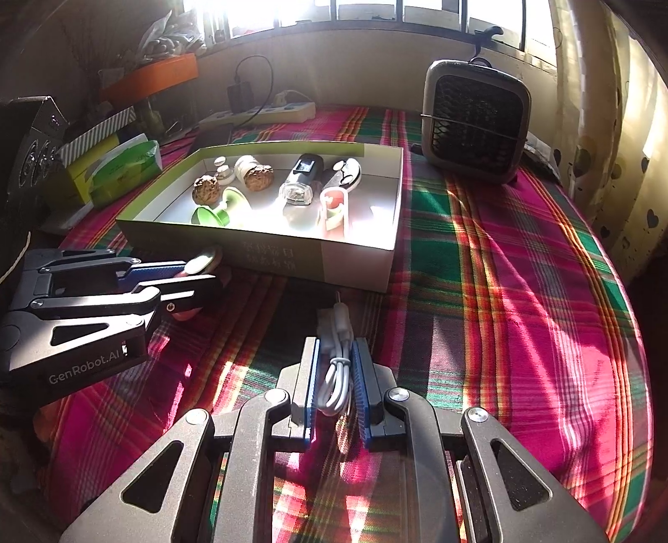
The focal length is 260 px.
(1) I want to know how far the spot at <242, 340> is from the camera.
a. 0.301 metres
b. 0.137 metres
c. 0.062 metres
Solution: b
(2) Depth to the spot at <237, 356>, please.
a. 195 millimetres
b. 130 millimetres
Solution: b
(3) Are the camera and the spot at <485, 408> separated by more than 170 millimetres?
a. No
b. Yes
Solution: a
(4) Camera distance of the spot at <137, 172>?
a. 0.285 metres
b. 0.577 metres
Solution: a
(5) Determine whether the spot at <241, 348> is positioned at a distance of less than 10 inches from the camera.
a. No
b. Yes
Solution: b
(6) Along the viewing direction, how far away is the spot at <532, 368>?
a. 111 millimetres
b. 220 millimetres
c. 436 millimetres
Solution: a
